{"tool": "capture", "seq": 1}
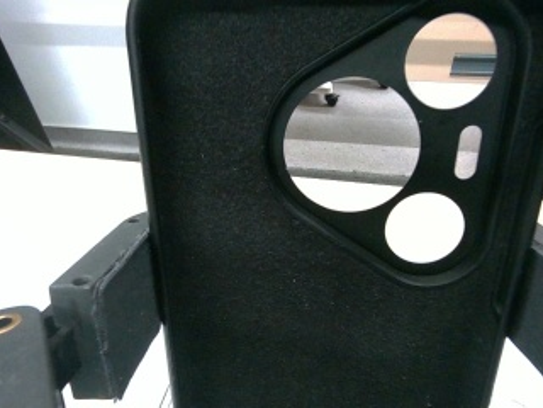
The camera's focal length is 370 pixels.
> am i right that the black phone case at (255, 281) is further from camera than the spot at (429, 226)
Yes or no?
No.
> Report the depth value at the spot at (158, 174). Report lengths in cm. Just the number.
7.5
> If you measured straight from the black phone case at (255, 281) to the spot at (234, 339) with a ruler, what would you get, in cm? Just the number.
1.5
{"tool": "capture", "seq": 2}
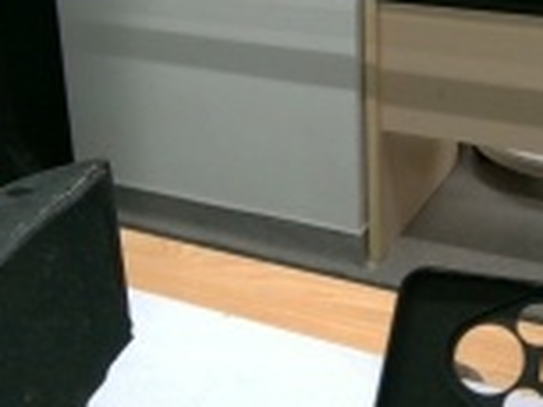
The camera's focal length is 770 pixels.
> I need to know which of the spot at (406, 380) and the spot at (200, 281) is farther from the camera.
spot at (200, 281)
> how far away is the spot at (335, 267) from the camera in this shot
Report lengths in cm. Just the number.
176.2
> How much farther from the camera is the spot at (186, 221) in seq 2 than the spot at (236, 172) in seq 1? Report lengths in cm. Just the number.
188.4
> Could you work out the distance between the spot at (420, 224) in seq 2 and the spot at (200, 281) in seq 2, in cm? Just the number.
136.5
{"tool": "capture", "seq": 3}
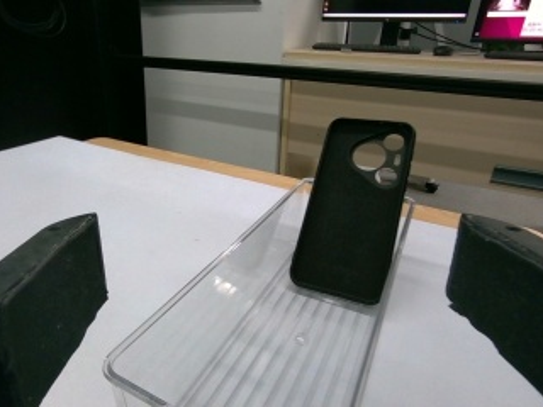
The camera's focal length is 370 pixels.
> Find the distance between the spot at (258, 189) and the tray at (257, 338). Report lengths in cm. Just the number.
27.2
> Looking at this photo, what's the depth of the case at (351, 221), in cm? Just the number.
32.2
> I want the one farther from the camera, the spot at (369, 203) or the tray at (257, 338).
spot at (369, 203)
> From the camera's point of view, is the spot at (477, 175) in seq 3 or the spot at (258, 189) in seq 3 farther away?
spot at (477, 175) in seq 3
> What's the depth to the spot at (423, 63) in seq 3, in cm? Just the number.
127.6
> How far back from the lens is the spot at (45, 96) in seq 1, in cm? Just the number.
154.0
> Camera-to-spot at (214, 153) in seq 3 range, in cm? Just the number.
179.8
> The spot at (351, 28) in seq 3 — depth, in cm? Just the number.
211.9
